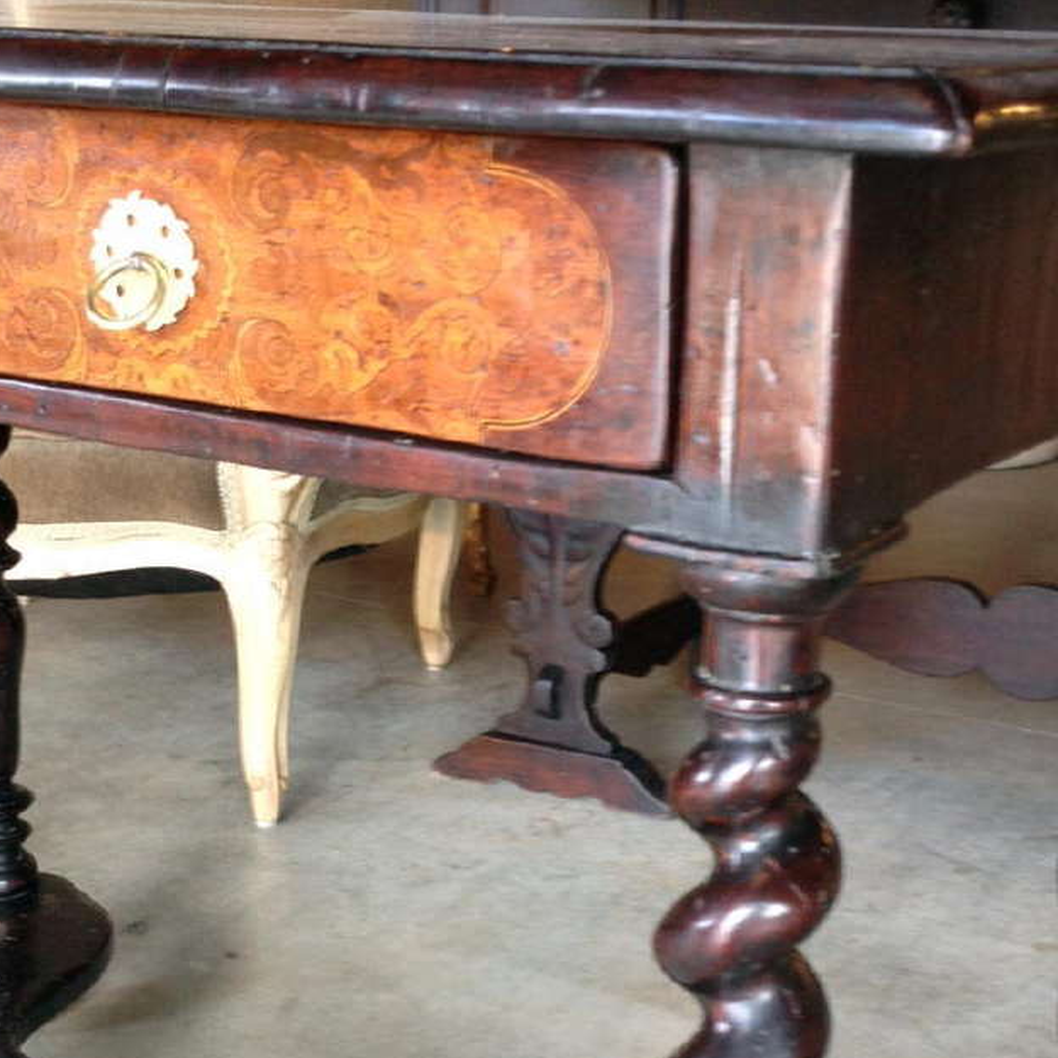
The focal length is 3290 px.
Query: Camera-to-table leg foot located at (560, 772) range?
Result: 12.9 ft
